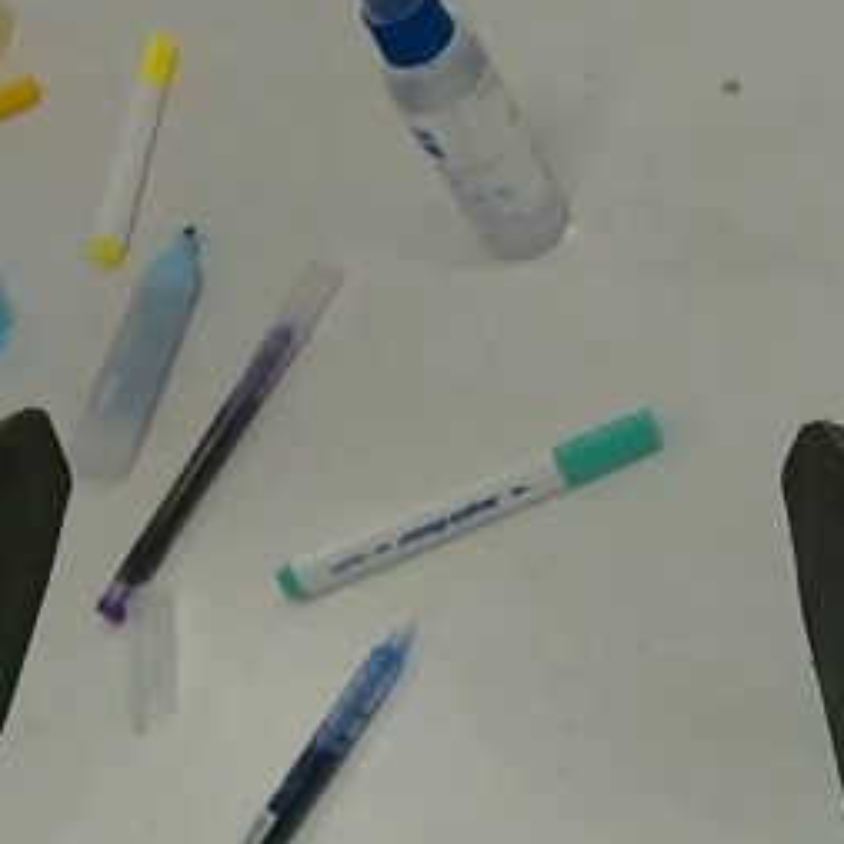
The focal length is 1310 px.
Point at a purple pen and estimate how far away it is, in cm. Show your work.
Pixel: (281, 345)
Endpoints: (108, 620), (331, 263)
Size in the image = sqrt((331 - 108)^2 + (620 - 263)^2) = 421 px
Real size ≈ 14.3 cm
Distance from the camera = focal length * real size / size in the image = 1310 * 14.3 / 421 = 44.5 cm
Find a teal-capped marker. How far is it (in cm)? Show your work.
Pixel: (628, 438)
Endpoints: (281, 588), (658, 426)
Size in the image = sqrt((658 - 281)^2 + (588 - 426)^2) = 410 px
Real size ≈ 12.3 cm
Distance from the camera = focal length * real size / size in the image = 1310 * 12.3 / 410 = 39.3 cm
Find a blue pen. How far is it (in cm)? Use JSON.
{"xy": [348, 718], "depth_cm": 36.3}
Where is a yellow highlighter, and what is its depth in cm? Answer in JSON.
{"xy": [125, 188], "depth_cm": 53.7}
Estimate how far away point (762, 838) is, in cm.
31.0
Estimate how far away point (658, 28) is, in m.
0.477
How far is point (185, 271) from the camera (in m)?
0.487
